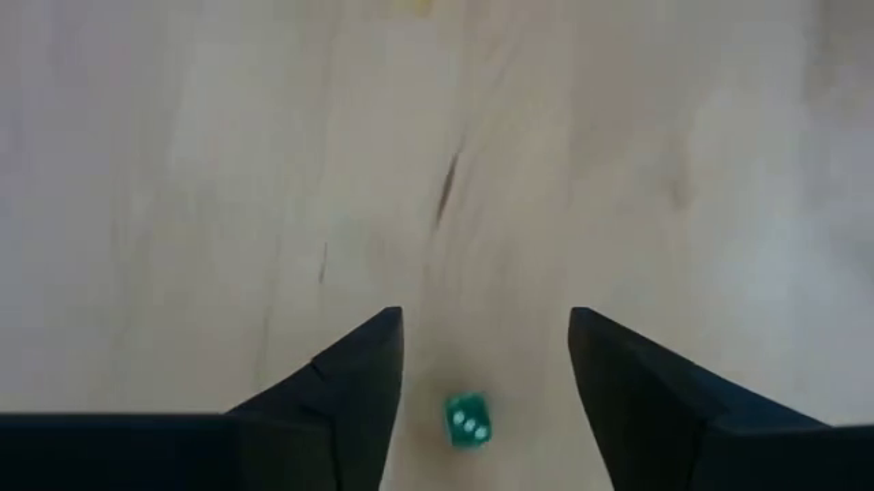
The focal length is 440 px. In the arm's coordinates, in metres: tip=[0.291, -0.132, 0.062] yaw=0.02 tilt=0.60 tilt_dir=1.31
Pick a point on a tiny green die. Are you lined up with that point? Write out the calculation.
Tiny green die: at (467, 419)
Going straight down, the gripper lands at: (438, 336)
Offset right in the image ≈ 0.010 m
Offset up in the image ≈ -0.030 m
Image right, in the arm's axes = (cos(yaw), sin(yaw)) = (cos(0.02), sin(0.02)) = (1.000, 0.020)
Image up, in the arm's axes = (-sin(yaw), cos(yaw)) = (-0.020, 1.000)
Move = offset right * image right + offset up * image up = 0.010 * (1.000, 0.020) + (-0.030) * (-0.020, 1.000) = (0.011, -0.030) m
Goal = tip + move = (0.291, -0.132) + (0.011, -0.030) = (0.302, -0.162) m
Length of the move = sqrt(0.011^2 + (-0.030)^2) = 0.032 m
Lined up (within 0.02 m)? 0.032 >= 0.02, so no
